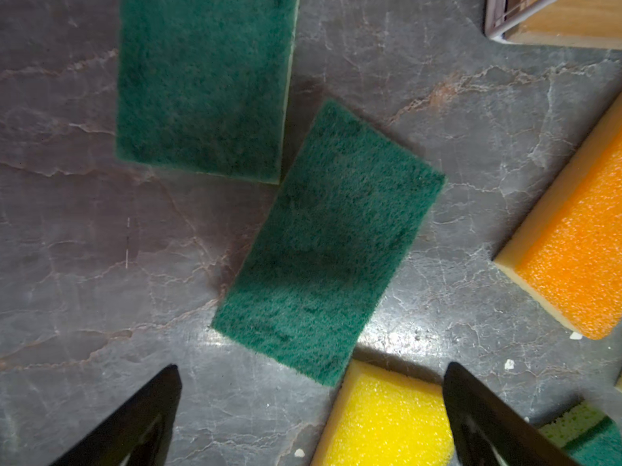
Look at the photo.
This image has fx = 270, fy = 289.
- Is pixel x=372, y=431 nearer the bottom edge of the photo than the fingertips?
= yes
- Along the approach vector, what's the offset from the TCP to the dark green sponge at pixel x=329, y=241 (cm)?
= 5.0
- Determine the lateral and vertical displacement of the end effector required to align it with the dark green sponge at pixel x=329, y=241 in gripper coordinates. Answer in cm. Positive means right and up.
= 1.0, 2.4
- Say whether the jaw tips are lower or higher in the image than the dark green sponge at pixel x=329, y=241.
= lower
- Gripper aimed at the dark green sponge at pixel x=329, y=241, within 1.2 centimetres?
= no
